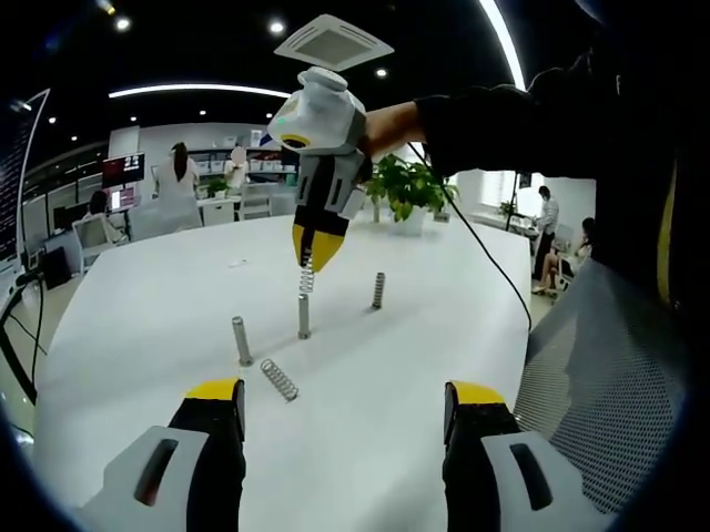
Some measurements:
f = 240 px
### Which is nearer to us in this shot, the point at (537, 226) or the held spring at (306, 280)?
The held spring at (306, 280).

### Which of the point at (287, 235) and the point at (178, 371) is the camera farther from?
The point at (287, 235).

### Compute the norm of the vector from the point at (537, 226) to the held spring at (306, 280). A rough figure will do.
360 cm.

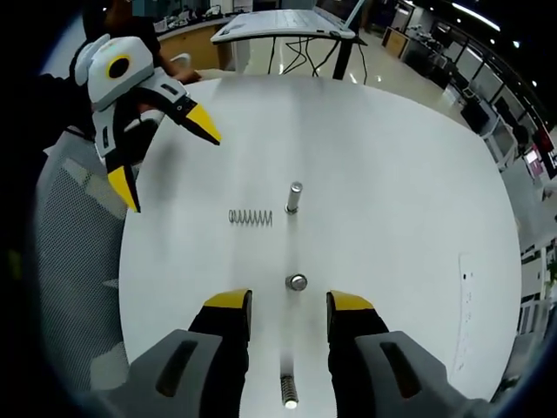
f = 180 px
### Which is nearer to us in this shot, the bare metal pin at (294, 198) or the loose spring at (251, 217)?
The bare metal pin.

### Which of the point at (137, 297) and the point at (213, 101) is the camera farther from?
The point at (213, 101).

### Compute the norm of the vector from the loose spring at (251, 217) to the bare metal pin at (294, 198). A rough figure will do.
6 cm.

